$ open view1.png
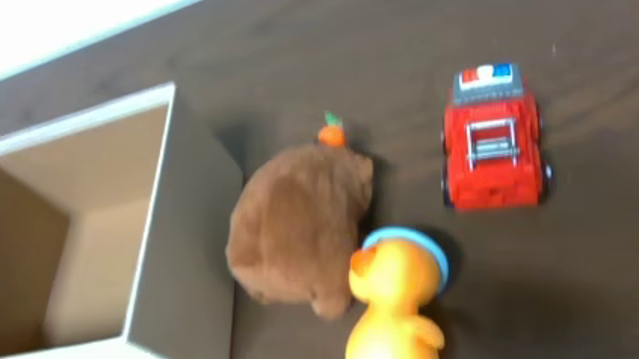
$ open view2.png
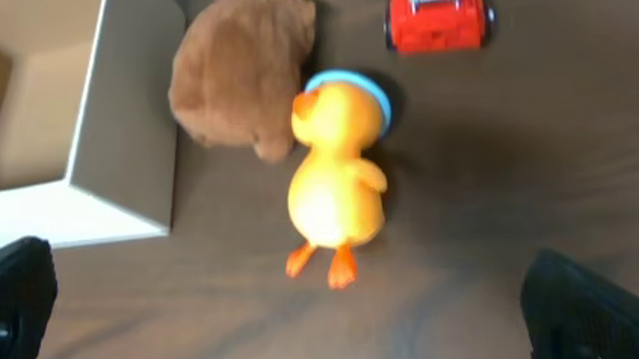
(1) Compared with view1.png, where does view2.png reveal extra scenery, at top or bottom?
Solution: bottom
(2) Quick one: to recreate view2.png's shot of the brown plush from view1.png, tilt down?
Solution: yes
